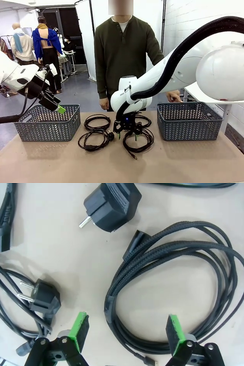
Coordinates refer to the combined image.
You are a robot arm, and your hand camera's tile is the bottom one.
(1) What's the distance to pixel (231, 318) from the camera position in metres? Use a full sentence.
Solution: From the viewpoint of this photo, pixel (231, 318) is 0.156 m away.
(2) So how much further back is pixel (206, 330) than pixel (26, 239), then in metres? Use a full sentence.
Solution: The additional distance from the camera to pixel (206, 330), beyond pixel (26, 239), is 0.021 m.
(3) closest to cam between pixel (225, 216) and pixel (214, 292)? Use a full sentence.
Solution: When pixel (225, 216) and pixel (214, 292) are compared by distance to the camera, the closer is pixel (225, 216).
